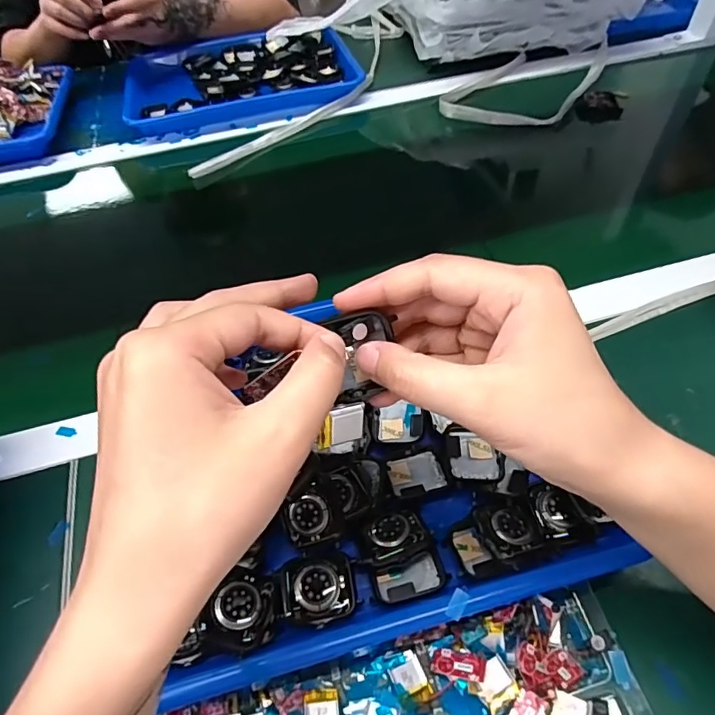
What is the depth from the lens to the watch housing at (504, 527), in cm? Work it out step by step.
Opposite edges: (489, 500), (516, 560)
Actual size across the line of sight ~ 3.9 cm
Size in the image = sqrt((516 - 489)**2 + (560 - 500)**2) = 66 px
Focal length ~ 510 px
Depth = focal length * actual size / size in the image = 510 * 3.9 / 66 = 30.1 cm
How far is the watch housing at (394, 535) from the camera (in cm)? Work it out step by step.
Opposite edges: (360, 549), (428, 531)
Actual size across the line of sight ~ 4.3 cm
Size in the image = sqrt((428 - 360)**2 + (549 - 531)**2) = 70 px
Depth = focal length * actual size / size in the image = 510 * 4.3 / 70 = 31.3 cm
